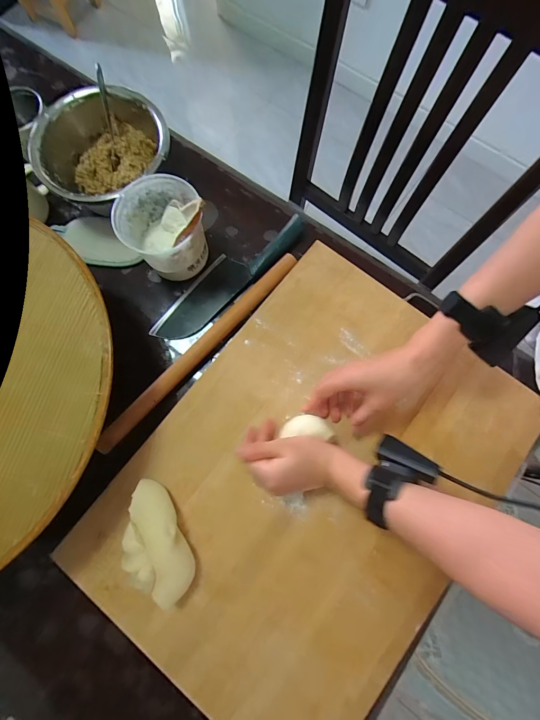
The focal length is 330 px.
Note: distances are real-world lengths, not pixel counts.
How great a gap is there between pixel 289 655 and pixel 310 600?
60mm

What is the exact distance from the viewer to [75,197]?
454 mm

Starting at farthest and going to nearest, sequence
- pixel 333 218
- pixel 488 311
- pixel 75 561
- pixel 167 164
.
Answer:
pixel 333 218
pixel 167 164
pixel 75 561
pixel 488 311

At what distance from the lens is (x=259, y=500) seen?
0.425 m

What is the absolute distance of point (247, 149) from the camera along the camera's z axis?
1.640 m

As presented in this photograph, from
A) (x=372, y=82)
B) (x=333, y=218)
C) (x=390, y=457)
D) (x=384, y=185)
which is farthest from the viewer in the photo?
(x=372, y=82)

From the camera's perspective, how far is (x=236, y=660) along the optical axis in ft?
1.251

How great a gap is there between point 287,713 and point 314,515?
8.44 inches

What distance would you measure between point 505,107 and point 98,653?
36.41 inches

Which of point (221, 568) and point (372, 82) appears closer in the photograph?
point (221, 568)

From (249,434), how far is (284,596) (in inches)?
7.83

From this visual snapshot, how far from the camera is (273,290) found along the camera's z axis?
48.8 cm

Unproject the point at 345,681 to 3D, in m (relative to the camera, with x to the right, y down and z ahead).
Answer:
(0.089, 0.377, 0.382)

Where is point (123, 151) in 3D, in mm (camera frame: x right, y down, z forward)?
(-231, -329, 514)

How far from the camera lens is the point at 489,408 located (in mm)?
451

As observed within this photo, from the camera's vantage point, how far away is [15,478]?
1.094 feet

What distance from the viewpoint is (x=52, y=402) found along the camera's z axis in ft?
1.154

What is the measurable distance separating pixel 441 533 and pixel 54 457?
38.1 cm

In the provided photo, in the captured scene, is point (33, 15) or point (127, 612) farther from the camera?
point (33, 15)

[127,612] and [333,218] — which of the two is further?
[333,218]

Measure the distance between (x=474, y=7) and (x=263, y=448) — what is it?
61.0 cm

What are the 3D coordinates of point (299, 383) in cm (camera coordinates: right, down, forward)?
(4.2, 3.2, 45.7)

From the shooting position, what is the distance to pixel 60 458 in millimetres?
335
